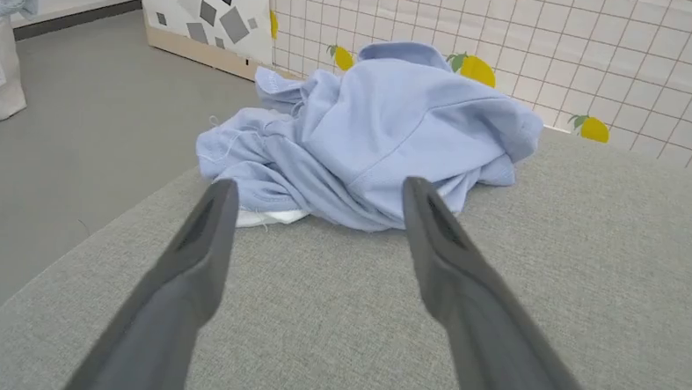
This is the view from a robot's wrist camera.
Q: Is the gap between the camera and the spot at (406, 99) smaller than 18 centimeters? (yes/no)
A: No
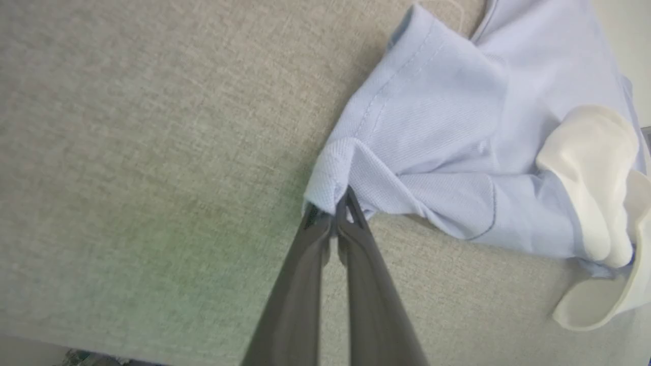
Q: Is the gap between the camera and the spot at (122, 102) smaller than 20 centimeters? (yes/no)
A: Yes
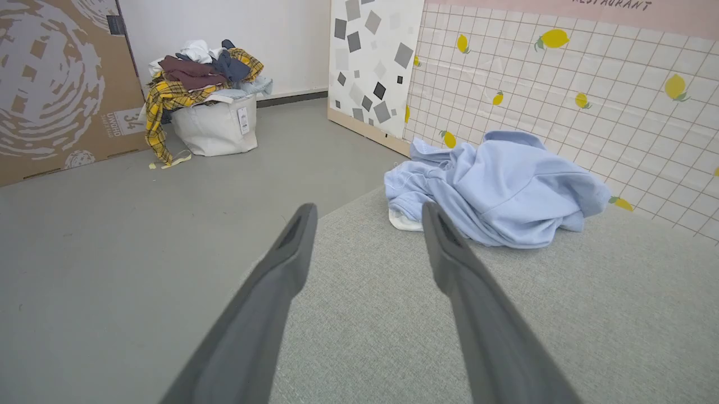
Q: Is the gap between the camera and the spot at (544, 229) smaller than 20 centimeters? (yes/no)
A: No
